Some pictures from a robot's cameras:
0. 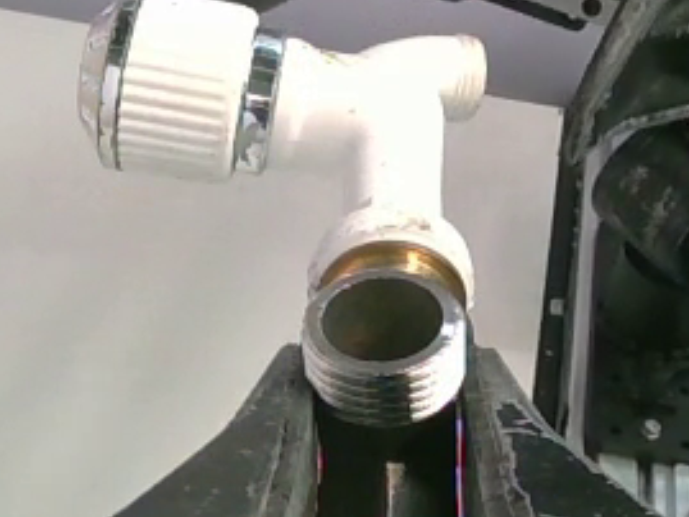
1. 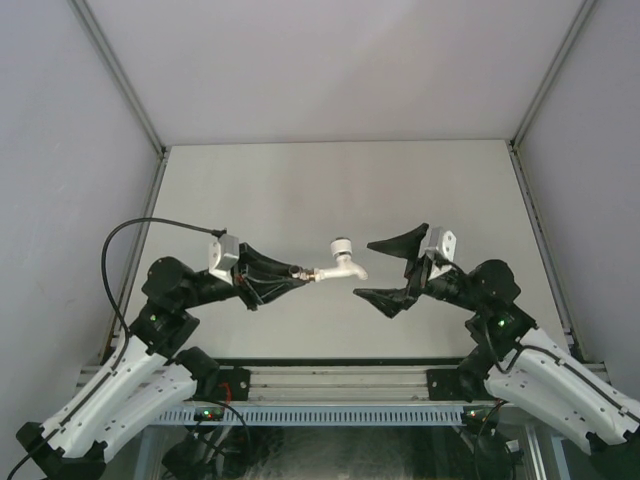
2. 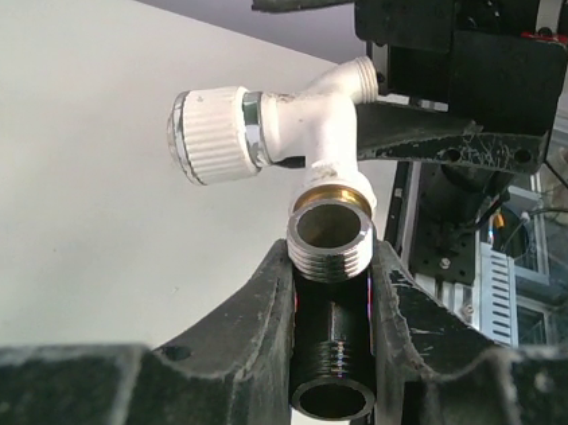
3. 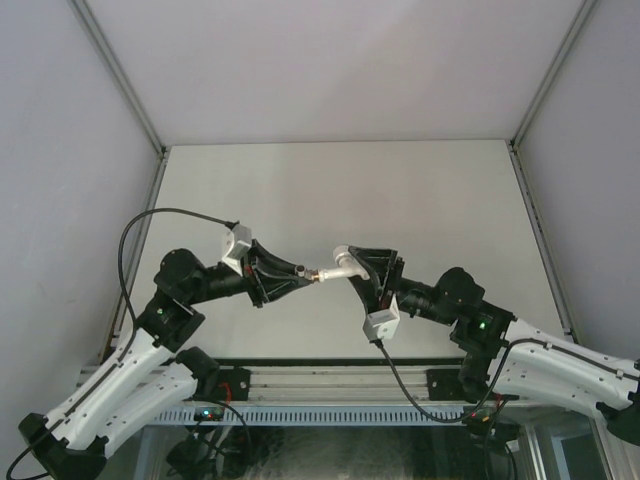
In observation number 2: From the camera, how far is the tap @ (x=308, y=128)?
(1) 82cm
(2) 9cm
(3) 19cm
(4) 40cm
(3)
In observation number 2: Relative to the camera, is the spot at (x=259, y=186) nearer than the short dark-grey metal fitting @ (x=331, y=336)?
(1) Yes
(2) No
(2)
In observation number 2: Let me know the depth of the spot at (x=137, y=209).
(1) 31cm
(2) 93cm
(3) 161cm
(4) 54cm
(4)
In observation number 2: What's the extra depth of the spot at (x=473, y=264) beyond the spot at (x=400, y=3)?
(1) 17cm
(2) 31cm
(2)
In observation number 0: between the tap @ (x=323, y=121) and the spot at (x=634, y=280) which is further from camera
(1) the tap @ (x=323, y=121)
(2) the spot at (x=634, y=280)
(2)
